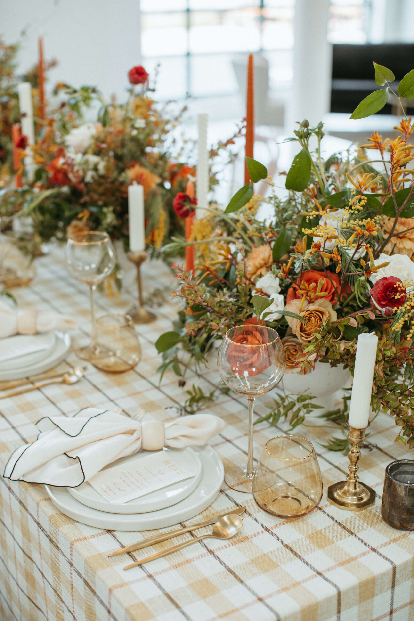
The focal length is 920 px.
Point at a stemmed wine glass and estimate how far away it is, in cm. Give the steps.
Pixel: (251, 379)
Edges: (241, 491), (254, 326)
Apparent span = √((254 − 241)² + (491 − 326)²) = 166 px
Real span ≈ 23.8 cm
Distance from the camera = focal length × real span / apparent span = 920 × 23.8 / 166 = 131.9 cm
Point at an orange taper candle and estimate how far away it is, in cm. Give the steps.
Pixel: (249, 115)
Edges: (247, 182), (251, 54)
Apparent span = √((251 − 247)² + (182 − 54)²) = 128 px
Real span ≈ 22.5 cm
Distance from the camera = focal length × real span / apparent span = 920 × 22.5 / 128 = 161.7 cm
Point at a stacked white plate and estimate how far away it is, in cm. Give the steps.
Pixel: (151, 503)
Edges: (65, 514), (223, 478)
Apparent span = √((223 − 65)² + (514 − 478)²) = 162 px
Real span ≈ 23.3 cm
Distance from the camera = focal length × real span / apparent span = 920 × 23.3 / 162 = 132.3 cm
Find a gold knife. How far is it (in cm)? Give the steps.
Pixel: (176, 533)
Edges: (108, 555), (244, 508)
Apparent span = √((244 − 108)² + (555 − 508)²) = 144 px
Real span ≈ 20.0 cm
Distance from the camera = focal length × real span / apparent span = 920 × 20.0 / 144 = 127.8 cm
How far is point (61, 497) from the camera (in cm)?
134.5
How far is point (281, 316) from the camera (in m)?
1.46
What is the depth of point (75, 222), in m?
2.17
